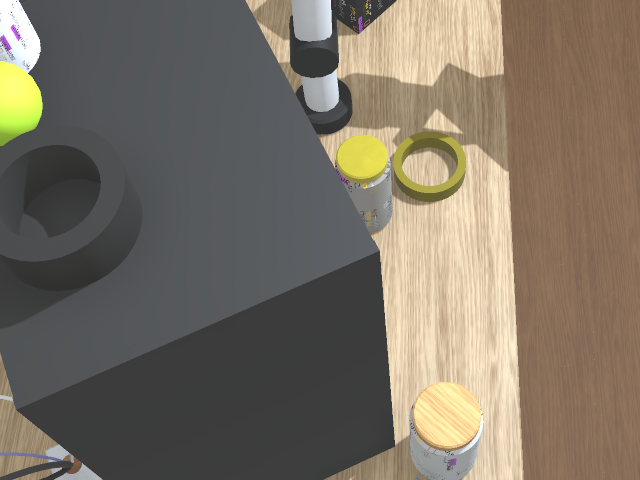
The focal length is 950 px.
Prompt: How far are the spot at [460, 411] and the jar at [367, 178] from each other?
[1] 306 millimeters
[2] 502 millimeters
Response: [1]

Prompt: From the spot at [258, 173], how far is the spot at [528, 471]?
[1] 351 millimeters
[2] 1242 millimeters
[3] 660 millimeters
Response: [2]

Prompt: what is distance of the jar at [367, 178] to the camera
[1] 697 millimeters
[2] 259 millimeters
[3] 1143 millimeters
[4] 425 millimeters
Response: [3]

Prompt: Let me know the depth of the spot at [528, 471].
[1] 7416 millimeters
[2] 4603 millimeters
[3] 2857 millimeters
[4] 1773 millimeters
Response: [4]

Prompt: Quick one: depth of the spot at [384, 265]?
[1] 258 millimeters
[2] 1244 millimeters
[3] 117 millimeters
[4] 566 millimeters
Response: [2]

